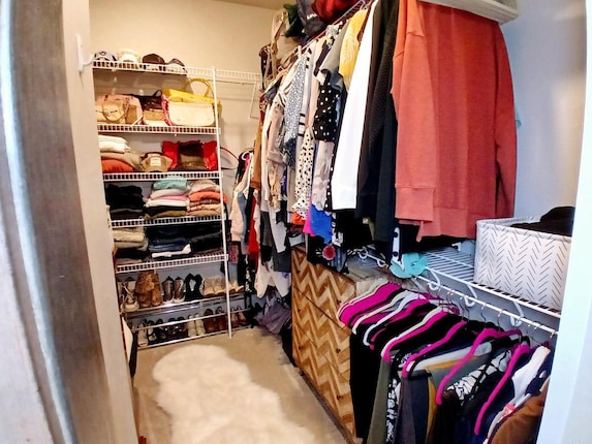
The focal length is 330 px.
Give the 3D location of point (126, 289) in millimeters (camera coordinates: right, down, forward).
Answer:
(-1225, 491, 2386)

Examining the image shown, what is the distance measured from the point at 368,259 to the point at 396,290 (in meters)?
0.35

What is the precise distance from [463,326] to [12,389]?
117 centimetres

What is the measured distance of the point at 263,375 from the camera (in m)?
2.07

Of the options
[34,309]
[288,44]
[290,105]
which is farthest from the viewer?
[288,44]

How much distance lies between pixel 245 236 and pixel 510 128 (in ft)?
5.79

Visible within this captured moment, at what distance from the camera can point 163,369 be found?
2167 millimetres

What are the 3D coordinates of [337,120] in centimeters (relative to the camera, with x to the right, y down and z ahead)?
(14, -35, 113)

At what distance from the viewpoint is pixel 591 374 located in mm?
479

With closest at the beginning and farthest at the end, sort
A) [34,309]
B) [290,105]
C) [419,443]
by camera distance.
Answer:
1. [34,309]
2. [419,443]
3. [290,105]

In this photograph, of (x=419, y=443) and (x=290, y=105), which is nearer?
(x=419, y=443)

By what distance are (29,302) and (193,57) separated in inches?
104

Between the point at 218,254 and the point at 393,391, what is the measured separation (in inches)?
68.3

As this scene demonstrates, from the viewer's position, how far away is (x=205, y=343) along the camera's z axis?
2.49m

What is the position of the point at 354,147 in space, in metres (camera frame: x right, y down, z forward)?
(0.19, -0.24, 1.02)

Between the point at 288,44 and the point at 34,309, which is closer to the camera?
the point at 34,309

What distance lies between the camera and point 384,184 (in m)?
0.92

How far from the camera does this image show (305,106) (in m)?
1.31

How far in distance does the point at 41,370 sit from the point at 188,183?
229 cm

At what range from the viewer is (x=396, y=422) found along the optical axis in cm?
101

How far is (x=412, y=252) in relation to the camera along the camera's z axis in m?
1.12

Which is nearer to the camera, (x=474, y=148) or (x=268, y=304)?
(x=474, y=148)

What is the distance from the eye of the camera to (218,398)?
6.14 ft
